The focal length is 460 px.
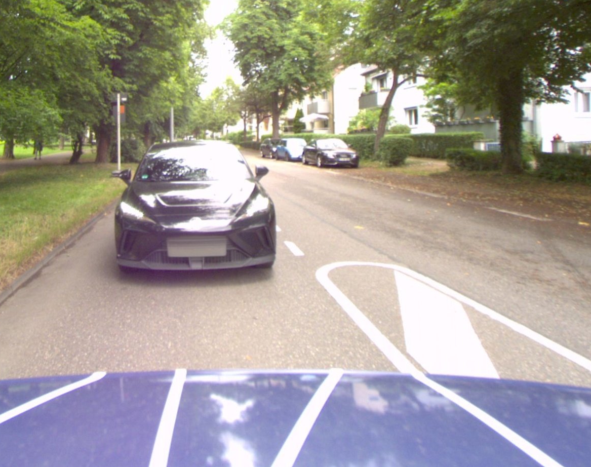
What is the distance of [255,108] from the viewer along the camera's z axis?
5045 cm

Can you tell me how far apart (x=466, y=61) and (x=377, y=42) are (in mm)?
2987

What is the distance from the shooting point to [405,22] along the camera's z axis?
15.7 meters

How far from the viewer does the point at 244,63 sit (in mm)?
36031

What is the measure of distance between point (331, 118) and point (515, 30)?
37319 millimetres

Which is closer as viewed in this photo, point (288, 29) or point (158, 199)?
point (158, 199)

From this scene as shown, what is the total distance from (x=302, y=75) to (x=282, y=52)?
110 inches

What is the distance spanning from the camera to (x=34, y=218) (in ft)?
25.1

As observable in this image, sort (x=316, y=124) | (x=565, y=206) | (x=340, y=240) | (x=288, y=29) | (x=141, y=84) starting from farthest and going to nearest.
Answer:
(x=316, y=124) → (x=288, y=29) → (x=141, y=84) → (x=565, y=206) → (x=340, y=240)

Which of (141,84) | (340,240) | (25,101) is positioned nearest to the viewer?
(340,240)

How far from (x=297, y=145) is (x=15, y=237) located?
79.9ft

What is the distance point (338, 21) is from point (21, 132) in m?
10.2

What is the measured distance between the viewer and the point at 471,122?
25.4 m

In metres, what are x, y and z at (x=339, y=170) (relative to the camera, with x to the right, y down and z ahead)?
(1.77, -2.90, 21.72)

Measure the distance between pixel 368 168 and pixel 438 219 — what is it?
42.8 feet

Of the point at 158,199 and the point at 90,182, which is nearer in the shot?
the point at 158,199

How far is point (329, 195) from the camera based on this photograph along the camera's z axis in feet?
42.6

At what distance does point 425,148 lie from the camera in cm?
2780

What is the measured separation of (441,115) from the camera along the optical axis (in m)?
31.2

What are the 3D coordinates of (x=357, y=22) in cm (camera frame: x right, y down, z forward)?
(198, -681, 1488)

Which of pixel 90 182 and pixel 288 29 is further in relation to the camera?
pixel 288 29

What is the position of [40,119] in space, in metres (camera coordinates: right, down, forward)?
(-5.86, -2.51, 9.41)

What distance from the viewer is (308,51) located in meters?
34.3
